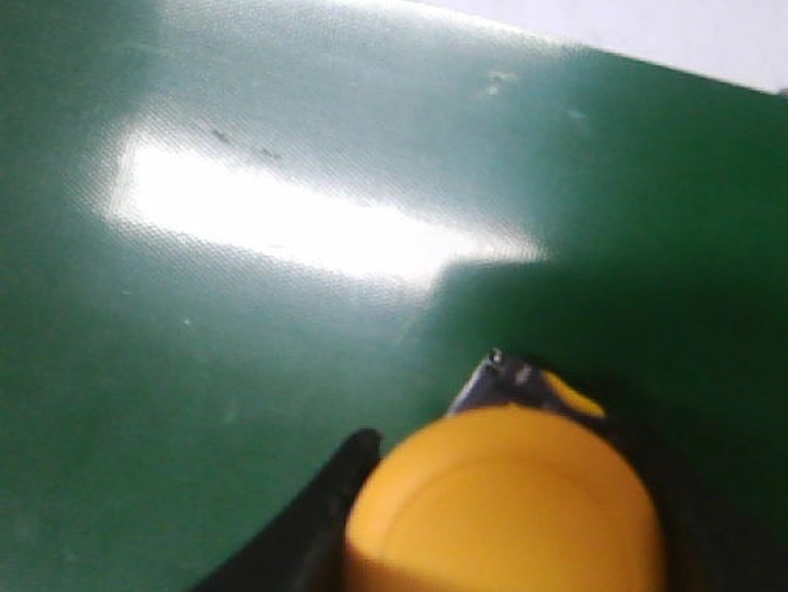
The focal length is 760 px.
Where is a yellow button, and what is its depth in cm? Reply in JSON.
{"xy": [506, 549], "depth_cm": 8.1}
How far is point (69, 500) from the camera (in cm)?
16.7
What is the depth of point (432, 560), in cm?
8.1
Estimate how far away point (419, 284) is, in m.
0.165
